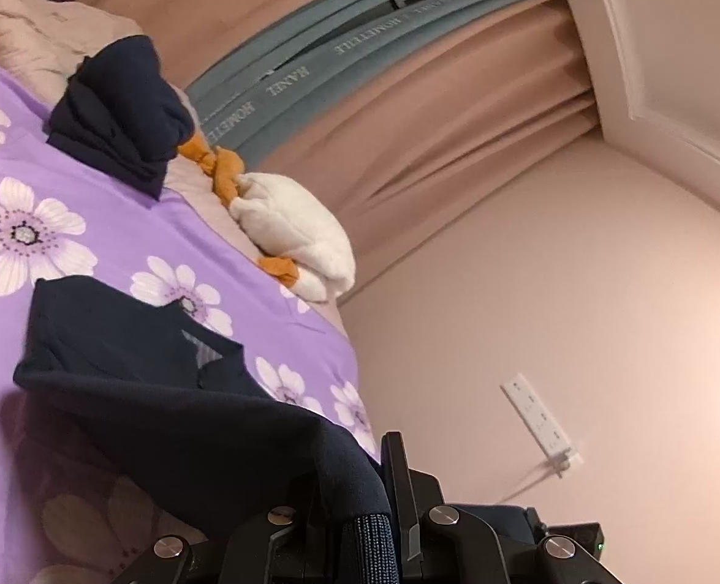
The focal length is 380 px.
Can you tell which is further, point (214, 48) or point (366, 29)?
point (366, 29)

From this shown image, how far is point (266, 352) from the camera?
0.783m

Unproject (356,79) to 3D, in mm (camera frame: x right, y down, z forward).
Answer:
(-17, -843, 1322)

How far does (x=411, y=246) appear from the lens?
6.139ft

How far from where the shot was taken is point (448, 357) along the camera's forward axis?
1.435m

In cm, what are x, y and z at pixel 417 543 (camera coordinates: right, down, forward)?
(1.2, 5.2, 6.6)

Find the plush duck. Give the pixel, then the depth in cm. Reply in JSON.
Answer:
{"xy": [298, 239], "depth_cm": 100.8}

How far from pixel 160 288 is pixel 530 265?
140.5cm

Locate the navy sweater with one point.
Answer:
(175, 417)

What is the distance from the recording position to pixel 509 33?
1.317 m

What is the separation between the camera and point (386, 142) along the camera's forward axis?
1.539 m

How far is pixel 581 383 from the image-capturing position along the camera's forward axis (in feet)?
3.609

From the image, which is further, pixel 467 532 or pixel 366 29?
pixel 366 29

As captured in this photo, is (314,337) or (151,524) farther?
(314,337)

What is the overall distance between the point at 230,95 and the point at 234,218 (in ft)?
2.080

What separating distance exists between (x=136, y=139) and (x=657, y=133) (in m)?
2.056

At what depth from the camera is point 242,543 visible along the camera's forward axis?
61 mm

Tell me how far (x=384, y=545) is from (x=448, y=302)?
1572mm

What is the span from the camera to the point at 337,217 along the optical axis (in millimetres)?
1664
